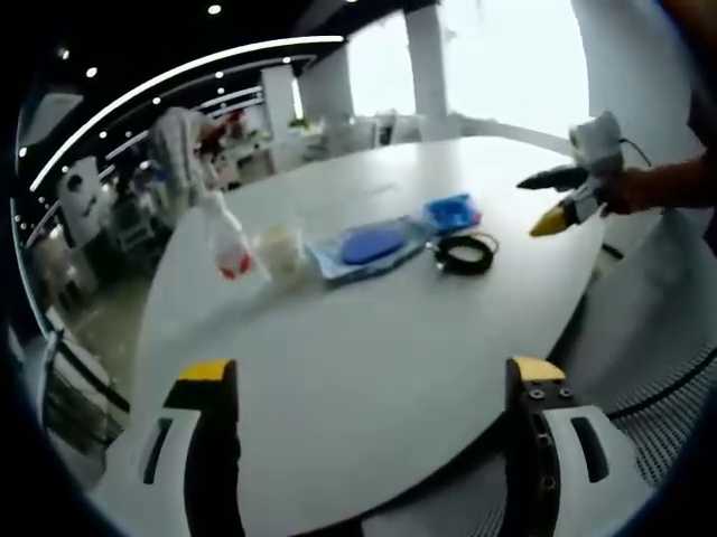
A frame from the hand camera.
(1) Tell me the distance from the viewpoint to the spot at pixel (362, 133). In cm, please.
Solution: 177.9 centimetres
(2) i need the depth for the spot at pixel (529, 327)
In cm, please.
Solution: 24.6 centimetres
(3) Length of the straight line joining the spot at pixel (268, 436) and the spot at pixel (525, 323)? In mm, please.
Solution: 328 millimetres
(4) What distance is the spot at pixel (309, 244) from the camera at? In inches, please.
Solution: 16.5 inches
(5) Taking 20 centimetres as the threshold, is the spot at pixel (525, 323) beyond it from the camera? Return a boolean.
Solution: true
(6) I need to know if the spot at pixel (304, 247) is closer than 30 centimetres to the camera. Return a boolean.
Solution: false
